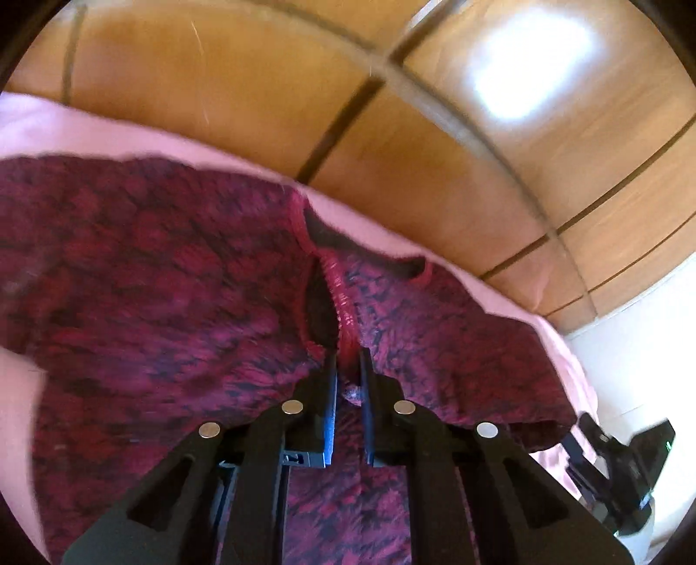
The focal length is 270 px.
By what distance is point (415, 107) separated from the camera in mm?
194

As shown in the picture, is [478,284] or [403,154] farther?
[478,284]

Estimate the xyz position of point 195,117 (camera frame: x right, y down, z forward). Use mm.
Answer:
(-148, -168, 183)

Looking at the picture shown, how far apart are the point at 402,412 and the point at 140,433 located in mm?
133

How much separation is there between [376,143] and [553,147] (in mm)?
205

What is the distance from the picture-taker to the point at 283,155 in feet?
0.777

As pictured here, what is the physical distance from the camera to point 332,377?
0.102 metres

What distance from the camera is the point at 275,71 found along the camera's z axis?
16.0 cm

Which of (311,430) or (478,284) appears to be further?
(478,284)

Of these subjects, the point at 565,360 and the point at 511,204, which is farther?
the point at 565,360

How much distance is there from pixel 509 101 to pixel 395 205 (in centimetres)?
17.7

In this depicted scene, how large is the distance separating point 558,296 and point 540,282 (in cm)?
11.2

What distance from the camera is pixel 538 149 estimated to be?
21.0cm

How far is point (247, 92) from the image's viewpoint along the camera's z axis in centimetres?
17.3

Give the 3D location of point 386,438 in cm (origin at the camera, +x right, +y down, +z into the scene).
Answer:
(1.1, 4.2, 7.0)

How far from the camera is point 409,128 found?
8.39 inches

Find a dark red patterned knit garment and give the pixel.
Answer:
(174,304)

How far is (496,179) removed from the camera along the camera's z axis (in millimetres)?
253
